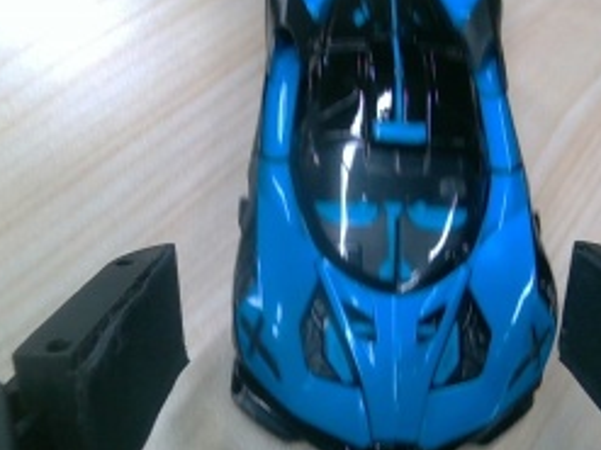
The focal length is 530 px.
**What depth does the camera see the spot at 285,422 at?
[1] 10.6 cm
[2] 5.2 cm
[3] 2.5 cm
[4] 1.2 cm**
1

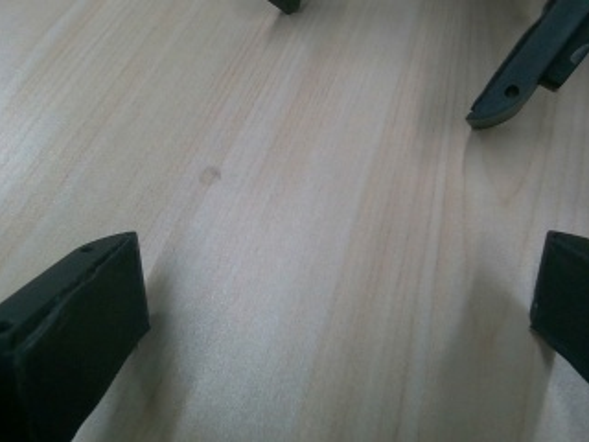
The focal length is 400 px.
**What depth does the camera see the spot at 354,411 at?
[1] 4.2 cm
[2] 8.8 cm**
2

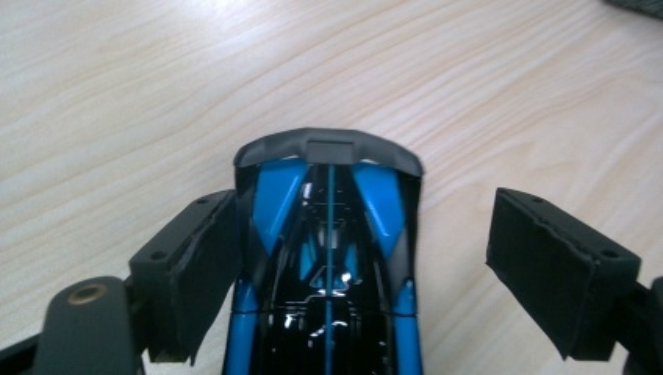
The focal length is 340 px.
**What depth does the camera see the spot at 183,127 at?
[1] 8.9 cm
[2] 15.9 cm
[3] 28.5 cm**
2

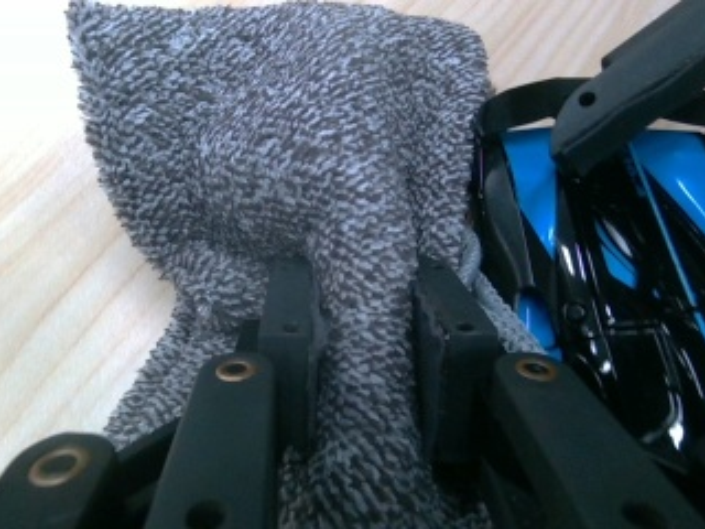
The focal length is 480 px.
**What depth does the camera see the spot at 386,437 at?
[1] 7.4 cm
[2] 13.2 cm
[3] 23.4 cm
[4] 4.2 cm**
1

